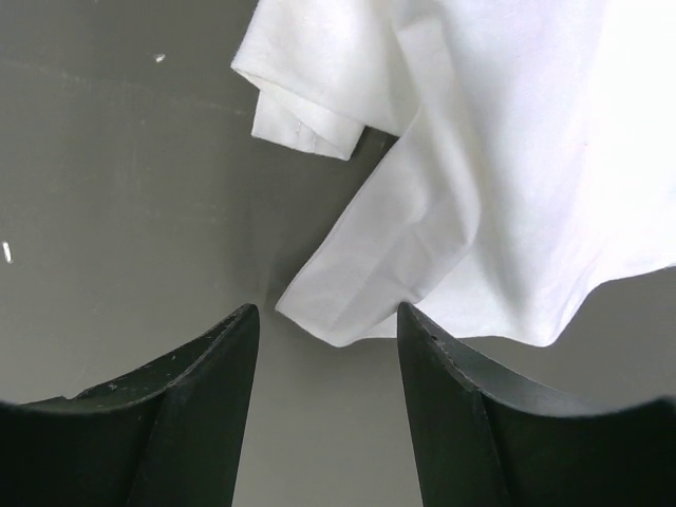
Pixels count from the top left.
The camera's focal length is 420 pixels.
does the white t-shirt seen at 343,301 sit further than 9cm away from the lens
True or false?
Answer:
true
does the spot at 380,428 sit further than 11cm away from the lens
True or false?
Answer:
true
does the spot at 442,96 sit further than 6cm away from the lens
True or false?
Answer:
true
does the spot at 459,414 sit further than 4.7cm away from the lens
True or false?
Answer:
true
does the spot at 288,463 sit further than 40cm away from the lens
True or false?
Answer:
false
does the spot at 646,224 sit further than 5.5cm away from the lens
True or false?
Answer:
true
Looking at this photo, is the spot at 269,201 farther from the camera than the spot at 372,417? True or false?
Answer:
false
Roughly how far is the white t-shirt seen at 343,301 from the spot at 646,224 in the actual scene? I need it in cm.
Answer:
about 10.4cm
